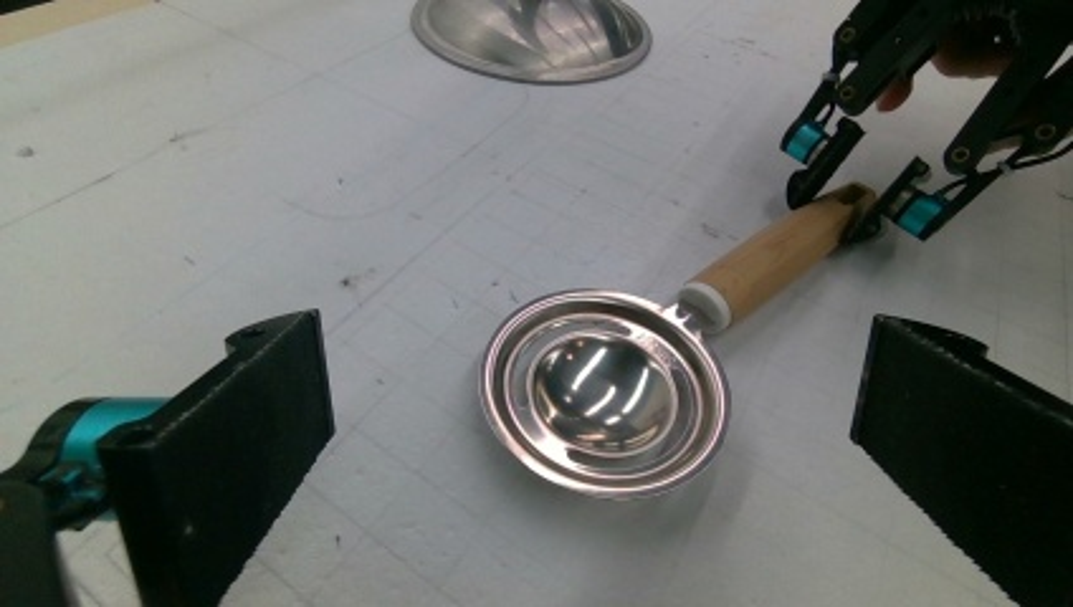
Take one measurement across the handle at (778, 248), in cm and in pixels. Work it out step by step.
Real size ≈ 2.1 cm
Edge pixels: (765, 228), (797, 276)
Size in the image = √((797 - 765)² + (276 - 228)²) = 58 px
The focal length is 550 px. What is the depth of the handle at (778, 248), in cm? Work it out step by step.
Distance = focal length · real size / size in the image = 550 · 2.1 / 58 = 19.9 cm
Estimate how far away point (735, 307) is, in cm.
18.3
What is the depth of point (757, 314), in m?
0.203
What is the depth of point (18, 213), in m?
0.199
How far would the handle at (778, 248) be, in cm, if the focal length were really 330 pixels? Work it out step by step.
Distance = focal length · real size / size in the image = 330 · 2.1 / 58 = 11.9 cm
